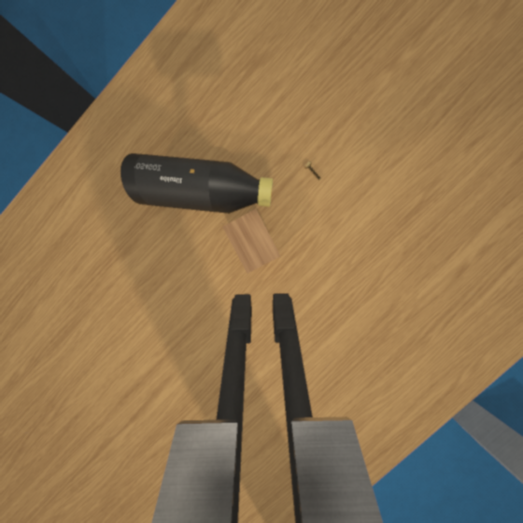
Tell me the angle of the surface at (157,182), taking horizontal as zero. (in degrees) 19
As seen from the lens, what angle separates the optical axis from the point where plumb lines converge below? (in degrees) 4
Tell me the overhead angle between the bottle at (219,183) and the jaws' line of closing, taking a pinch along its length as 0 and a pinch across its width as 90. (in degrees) 8
